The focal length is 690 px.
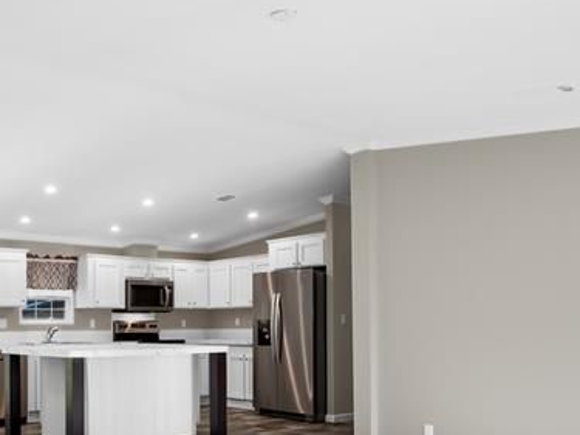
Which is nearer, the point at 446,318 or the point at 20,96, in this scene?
the point at 20,96

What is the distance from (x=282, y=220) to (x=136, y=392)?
12.8 feet

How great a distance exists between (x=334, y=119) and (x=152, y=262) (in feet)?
14.7

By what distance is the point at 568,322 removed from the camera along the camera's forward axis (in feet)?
18.1

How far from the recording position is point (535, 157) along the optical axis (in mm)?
5822

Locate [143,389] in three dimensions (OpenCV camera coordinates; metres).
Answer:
(-1.41, 1.65, 6.39)

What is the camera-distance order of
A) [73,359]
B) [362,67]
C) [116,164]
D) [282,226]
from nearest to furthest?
[362,67] → [73,359] → [116,164] → [282,226]

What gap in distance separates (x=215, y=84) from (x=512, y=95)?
1940 millimetres

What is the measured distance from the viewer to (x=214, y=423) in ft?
22.3

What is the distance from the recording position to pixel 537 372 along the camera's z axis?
18.4 feet

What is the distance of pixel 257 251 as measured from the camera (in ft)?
33.5

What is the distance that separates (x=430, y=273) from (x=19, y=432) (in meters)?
4.15

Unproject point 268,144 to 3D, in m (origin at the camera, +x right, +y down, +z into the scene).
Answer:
(-0.26, -0.65, 6.76)

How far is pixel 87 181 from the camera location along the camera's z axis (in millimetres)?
6962

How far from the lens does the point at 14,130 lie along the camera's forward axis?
551 cm

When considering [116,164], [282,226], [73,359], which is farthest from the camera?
[282,226]

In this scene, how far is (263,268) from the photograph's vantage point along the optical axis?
958 cm

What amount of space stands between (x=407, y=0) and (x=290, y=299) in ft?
16.9

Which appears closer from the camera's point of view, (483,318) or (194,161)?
(483,318)

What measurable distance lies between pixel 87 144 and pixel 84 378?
2.08 m

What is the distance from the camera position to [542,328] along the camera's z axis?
5.62 m

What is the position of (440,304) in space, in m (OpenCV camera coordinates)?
(1.16, 0.75, 6.09)
